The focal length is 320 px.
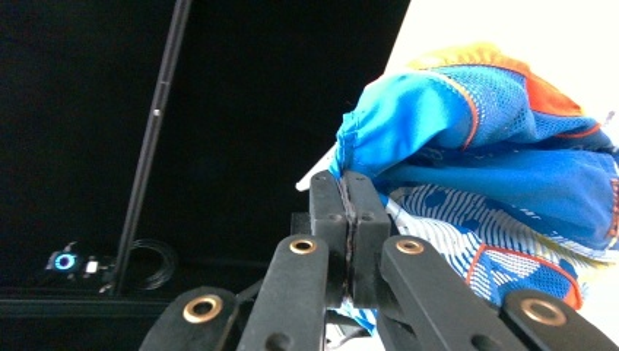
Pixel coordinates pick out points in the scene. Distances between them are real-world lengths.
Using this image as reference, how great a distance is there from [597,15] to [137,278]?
1462 millimetres

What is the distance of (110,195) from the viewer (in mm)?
1103

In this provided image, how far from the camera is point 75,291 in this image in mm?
1131

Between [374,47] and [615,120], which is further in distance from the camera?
[374,47]

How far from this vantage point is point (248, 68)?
113.1 centimetres

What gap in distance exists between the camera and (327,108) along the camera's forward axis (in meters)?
1.287

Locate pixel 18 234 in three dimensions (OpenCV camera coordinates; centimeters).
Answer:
(-95.9, 19.6, 104.1)

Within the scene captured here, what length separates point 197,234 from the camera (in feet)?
4.195

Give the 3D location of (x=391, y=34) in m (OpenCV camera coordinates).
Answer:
(0.334, -0.567, 1.274)

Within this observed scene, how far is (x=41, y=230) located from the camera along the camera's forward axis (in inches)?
41.83

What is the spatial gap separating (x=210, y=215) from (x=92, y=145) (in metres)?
0.473

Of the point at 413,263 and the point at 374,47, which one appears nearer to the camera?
the point at 413,263

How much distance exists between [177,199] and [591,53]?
119.8 centimetres

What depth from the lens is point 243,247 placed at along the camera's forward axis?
1.372m

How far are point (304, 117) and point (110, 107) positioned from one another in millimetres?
671

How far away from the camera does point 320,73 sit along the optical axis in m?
1.227

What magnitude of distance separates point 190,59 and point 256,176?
0.486 metres

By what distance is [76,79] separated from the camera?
96.8cm

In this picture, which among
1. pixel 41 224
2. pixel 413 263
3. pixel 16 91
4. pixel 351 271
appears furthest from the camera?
pixel 41 224

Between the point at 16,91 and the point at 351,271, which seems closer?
the point at 351,271

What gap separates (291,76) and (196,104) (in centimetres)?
36.0

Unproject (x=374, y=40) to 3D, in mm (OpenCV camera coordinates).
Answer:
(260, -535, 1257)

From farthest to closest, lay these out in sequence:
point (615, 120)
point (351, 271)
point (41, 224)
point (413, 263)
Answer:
point (41, 224), point (615, 120), point (351, 271), point (413, 263)
